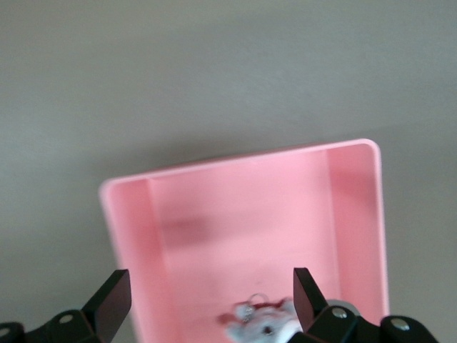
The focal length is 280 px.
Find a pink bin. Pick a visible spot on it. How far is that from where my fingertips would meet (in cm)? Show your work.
Where the fingertips would meet: at (211, 273), depth: about 16.4 cm
Pink bin: at (128, 236), depth: about 27.1 cm
Forward = object depth - fingertip depth = 27.1 - 16.4 = 10.7 cm
Right of the fingertips: about -8.9 cm
Down from the fingertips: about 0.3 cm
Straight-line distance = sqrt(forward^2 + right^2 + down^2) = sqrt(10.7^2 + (-8.9)^2 + 0.3^2) = 13.9 cm
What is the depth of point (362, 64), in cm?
31.2
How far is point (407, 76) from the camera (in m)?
0.316
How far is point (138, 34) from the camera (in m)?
0.302
